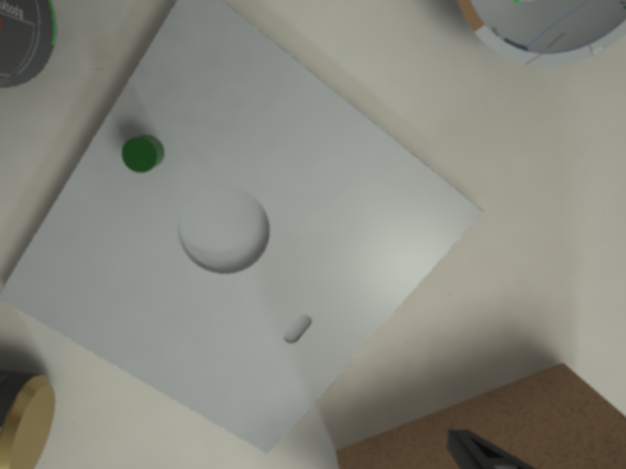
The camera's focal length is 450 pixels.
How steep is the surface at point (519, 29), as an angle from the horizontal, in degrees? 45
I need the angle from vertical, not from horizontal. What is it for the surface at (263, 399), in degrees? 90
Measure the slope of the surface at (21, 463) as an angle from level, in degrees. 90
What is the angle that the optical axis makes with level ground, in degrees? 73
